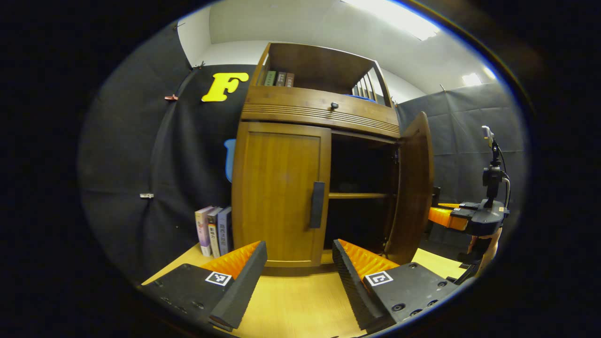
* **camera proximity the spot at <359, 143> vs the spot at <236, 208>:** the spot at <236, 208>
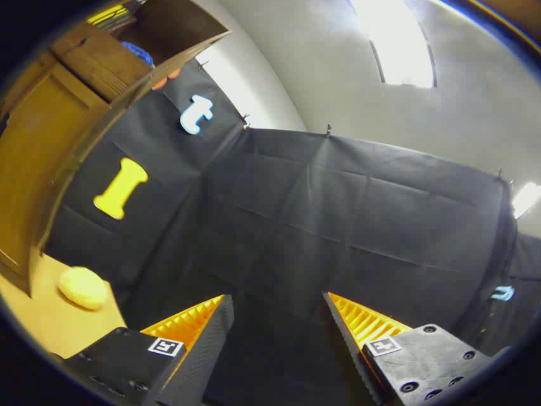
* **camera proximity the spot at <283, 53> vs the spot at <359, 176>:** the spot at <359, 176>
